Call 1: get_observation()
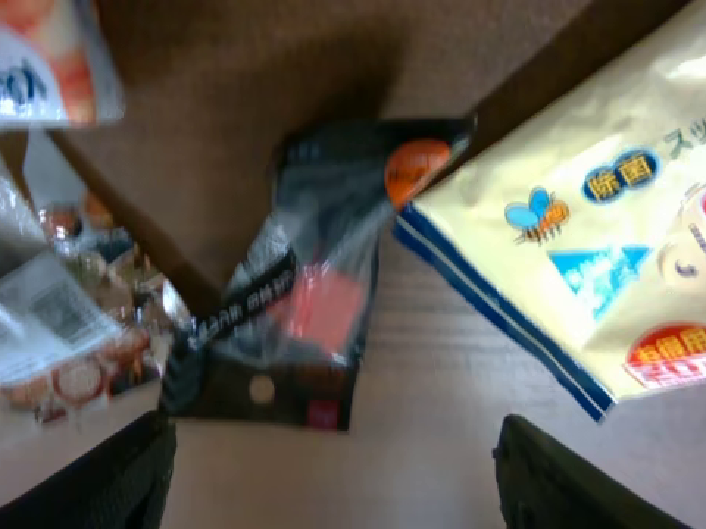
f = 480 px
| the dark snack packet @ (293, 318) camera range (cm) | 14.9 |
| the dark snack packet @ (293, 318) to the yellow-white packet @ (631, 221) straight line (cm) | 10.9 |
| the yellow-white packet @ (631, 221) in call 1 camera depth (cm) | 15.0 |
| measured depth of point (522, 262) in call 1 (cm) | 16.4 |
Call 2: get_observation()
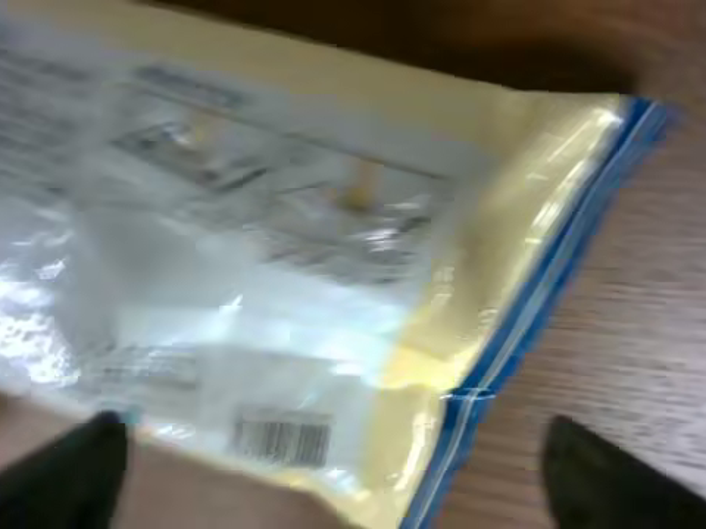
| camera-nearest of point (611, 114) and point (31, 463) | point (31, 463) |
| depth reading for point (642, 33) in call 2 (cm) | 8.9 |
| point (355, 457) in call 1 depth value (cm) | 23.7 |
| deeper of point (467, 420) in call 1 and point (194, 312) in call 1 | point (467, 420) in call 1 |
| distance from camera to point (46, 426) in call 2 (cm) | 19.0 |
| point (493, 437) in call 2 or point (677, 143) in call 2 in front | point (677, 143) in call 2 |
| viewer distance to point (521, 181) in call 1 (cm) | 15.0 |
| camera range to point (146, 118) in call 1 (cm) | 14.9 |
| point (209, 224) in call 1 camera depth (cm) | 16.8 |
